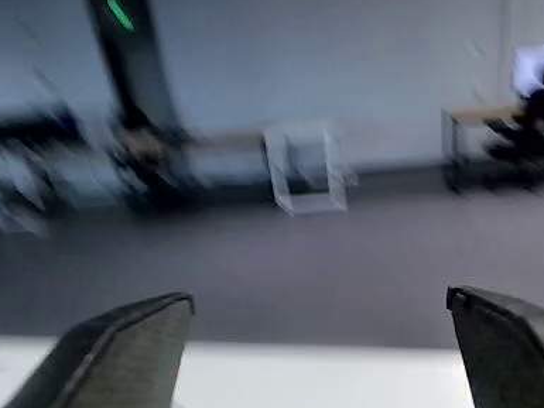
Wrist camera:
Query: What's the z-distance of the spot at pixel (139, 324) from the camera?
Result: Roughly 0.080 m from the viewpoint.
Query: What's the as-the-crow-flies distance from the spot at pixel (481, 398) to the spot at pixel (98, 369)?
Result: Best guess: 0.070 m.
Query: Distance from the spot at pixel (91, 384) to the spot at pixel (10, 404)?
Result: Just about 0.010 m.
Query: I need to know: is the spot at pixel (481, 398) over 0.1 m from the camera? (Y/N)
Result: N
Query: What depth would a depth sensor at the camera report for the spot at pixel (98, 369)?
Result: 0.067 m.
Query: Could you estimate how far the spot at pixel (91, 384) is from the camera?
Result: Somewhere near 0.065 m.
